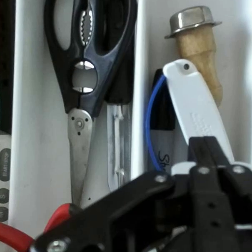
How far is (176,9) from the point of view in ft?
0.863

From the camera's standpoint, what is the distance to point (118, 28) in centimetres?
24.9

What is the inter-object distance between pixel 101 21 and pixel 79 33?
2.0 centimetres

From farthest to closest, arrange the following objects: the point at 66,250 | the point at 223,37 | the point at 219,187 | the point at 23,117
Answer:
the point at 223,37, the point at 23,117, the point at 219,187, the point at 66,250

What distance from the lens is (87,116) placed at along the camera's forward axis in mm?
252

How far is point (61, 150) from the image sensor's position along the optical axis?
0.875 feet

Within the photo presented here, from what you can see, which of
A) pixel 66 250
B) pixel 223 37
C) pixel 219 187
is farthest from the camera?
pixel 223 37

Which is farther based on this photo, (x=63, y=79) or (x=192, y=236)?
(x=63, y=79)

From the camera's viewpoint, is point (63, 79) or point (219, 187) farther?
point (63, 79)

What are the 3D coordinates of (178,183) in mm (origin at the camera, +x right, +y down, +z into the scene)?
(22, 24, 127)

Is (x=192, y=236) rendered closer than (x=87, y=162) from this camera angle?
Yes

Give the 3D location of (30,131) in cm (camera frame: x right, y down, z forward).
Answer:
(-7.5, 0.4, 24.8)

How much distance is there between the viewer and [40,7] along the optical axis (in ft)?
0.857

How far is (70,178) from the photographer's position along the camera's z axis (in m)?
0.264

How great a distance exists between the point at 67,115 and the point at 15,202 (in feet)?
0.257

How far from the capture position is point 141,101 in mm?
230

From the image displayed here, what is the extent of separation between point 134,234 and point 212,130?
128 mm

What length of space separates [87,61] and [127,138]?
0.235ft

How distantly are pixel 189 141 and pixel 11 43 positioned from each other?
18.2 centimetres

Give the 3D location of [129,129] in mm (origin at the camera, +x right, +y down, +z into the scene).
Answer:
(3, 3, 258)

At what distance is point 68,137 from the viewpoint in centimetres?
26.5

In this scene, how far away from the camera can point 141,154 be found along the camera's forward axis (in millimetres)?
230

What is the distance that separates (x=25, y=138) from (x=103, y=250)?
0.171 metres
